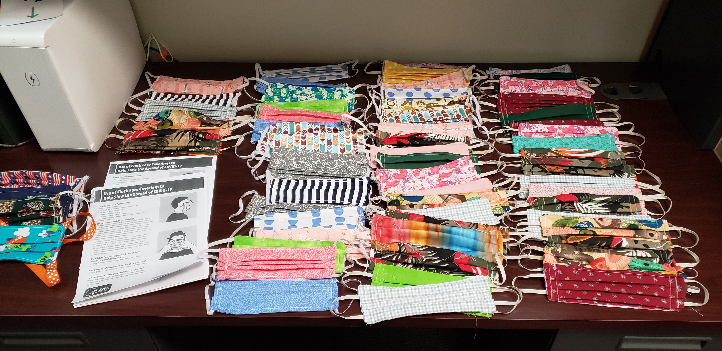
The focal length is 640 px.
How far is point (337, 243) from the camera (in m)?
1.054
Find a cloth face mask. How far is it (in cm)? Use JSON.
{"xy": [613, 288], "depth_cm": 99.3}
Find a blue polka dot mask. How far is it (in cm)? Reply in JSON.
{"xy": [311, 219], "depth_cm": 109.2}
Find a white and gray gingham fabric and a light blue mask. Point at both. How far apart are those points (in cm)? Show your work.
White and gray gingham fabric: at (426, 299), depth ≈ 98.3 cm
Light blue mask: at (274, 295), depth ≈ 99.4 cm
Difference in the image plane ≈ 23.5 cm
Depth difference = 99.4 − 98.3 = 1.1 cm
Distance = √(difference in the image plane² + depth difference²) = √(23.5² + 1.1²) = 23.5 cm
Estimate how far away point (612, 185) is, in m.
1.140
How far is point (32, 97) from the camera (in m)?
1.120
